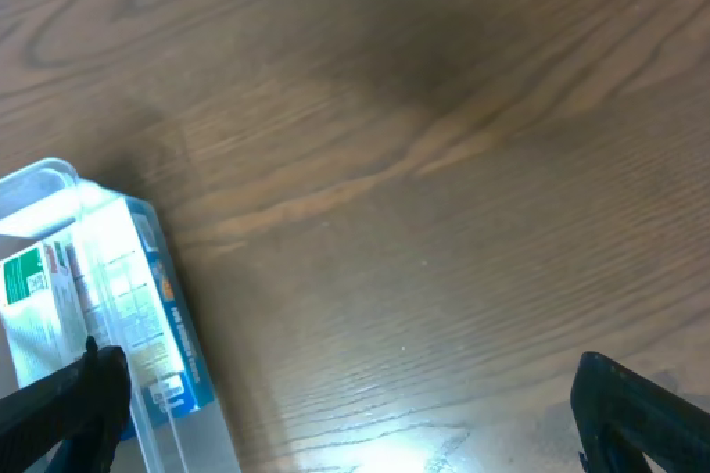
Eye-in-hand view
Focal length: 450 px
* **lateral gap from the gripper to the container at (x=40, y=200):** Left 0.210 meters.
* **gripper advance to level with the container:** 0.208 meters.
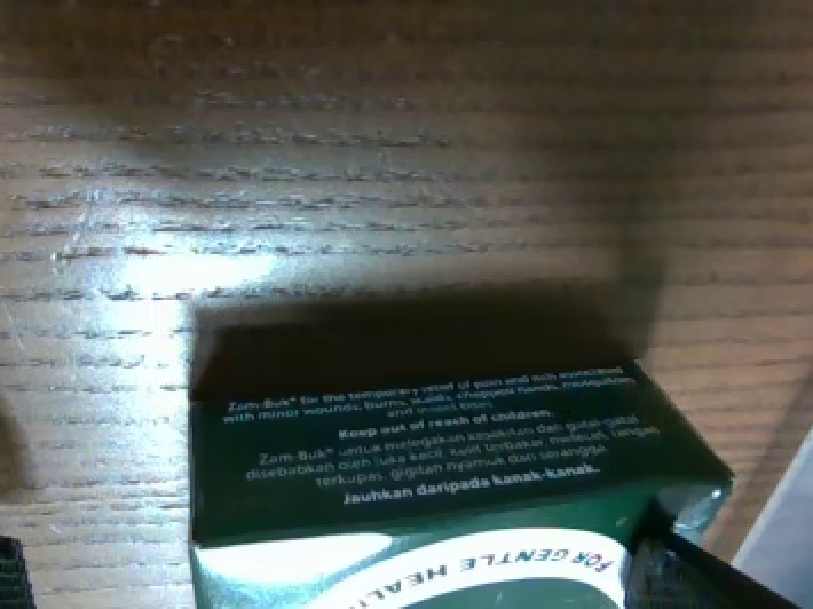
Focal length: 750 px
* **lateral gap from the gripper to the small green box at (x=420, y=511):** Right 0.013 meters.
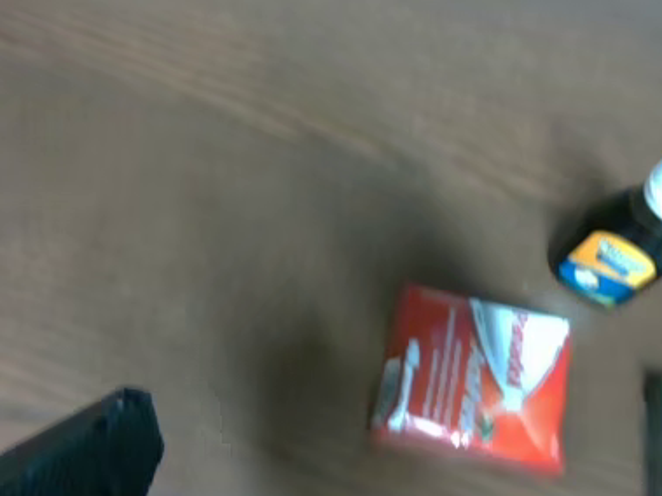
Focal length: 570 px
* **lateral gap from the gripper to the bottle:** Right 0.101 meters.
